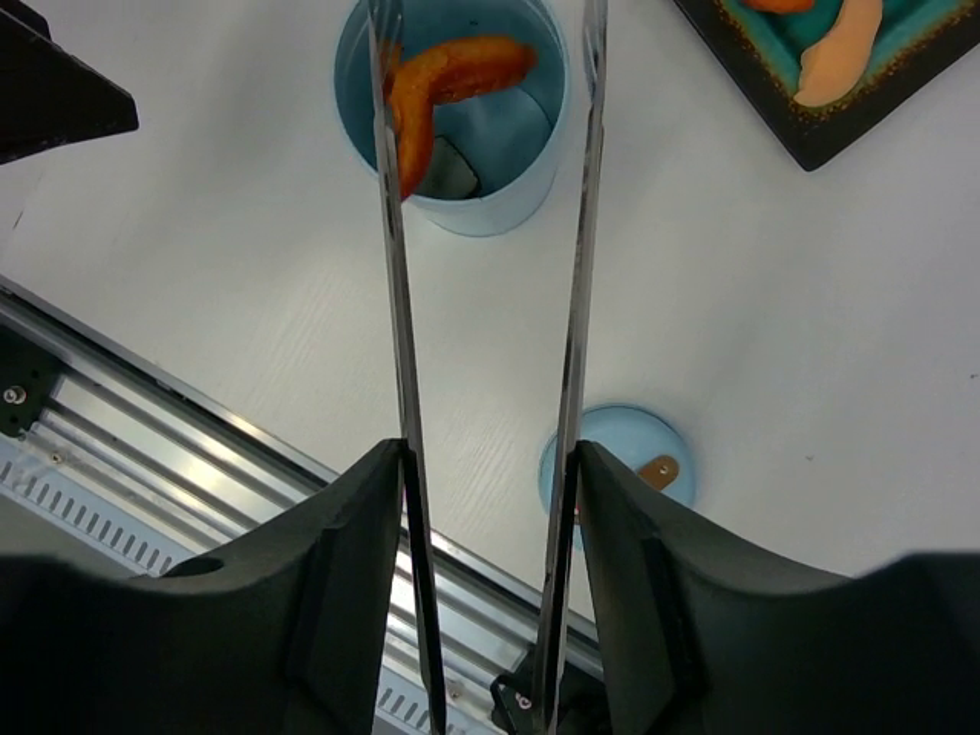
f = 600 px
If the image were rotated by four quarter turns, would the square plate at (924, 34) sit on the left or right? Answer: Right
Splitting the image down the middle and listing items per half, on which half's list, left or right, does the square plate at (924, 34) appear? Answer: Right
